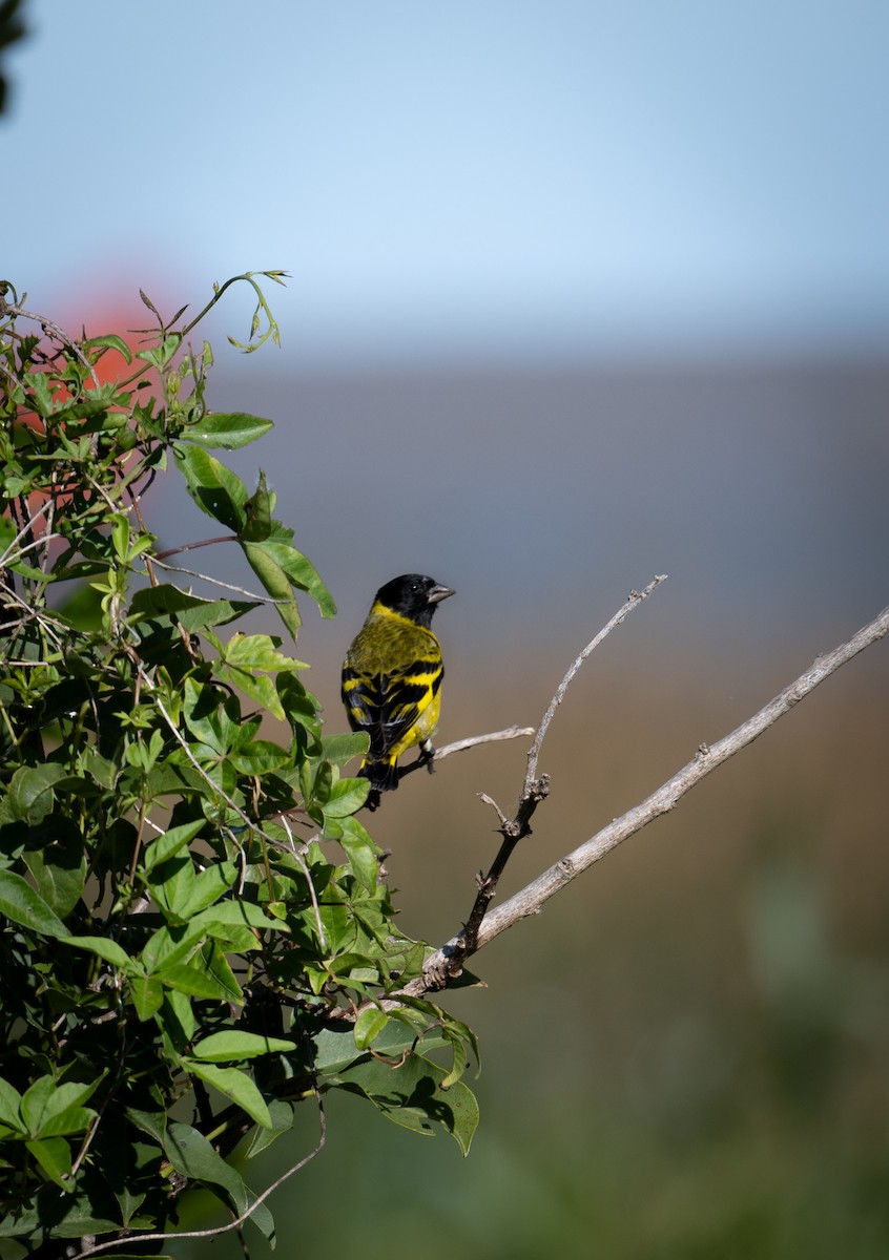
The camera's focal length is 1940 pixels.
Question: What's the camera's distance to the green leaf @ (416, 1096)? (in centimetres)
Answer: 82.5

Question: Estimate the camera's range to the dry stick @ (532, 789). (in centimetres)
Answer: 84.3

Question: What's the camera depth reading for the spot at pixel (254, 669)? (in centimetres)
Answer: 74.8

Question: If I drew a straight line from the spot at pixel (221, 654) to the dry stick @ (532, 789), how long would it be? (in centimetres)
Answer: 16.7

Question: the camera and the spot at pixel (207, 781) more than 200 cm apart? (yes/no)
Answer: No

